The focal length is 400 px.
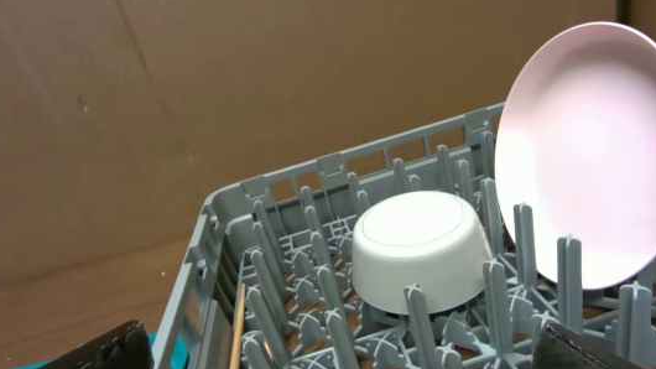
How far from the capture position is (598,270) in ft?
0.86

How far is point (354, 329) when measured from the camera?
13.47 inches

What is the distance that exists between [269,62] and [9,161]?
390mm

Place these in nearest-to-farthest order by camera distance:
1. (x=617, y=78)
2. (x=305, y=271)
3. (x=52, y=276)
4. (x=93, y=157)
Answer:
(x=617, y=78) < (x=305, y=271) < (x=93, y=157) < (x=52, y=276)

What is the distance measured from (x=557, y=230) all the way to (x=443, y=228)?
4.26 inches

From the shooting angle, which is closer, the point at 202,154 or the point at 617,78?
the point at 617,78

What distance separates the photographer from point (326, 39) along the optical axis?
1.781ft

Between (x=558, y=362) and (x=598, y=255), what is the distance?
23.7cm

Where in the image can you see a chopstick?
(235, 359)

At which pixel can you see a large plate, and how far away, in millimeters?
[598,155], 287 millimeters

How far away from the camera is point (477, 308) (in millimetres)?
307

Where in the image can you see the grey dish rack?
[215,223]

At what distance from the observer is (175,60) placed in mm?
538

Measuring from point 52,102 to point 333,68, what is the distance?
378 millimetres

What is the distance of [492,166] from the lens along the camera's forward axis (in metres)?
0.48

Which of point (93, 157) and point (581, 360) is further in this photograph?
point (93, 157)

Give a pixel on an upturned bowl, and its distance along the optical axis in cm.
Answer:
(418,248), 27.5 cm

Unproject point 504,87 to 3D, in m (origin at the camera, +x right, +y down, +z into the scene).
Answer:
(0.260, -0.143, 0.585)

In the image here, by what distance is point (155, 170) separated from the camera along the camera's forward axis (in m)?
0.59

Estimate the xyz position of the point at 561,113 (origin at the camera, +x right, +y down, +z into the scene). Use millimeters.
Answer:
(189, -58, 319)

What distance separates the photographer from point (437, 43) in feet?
1.82
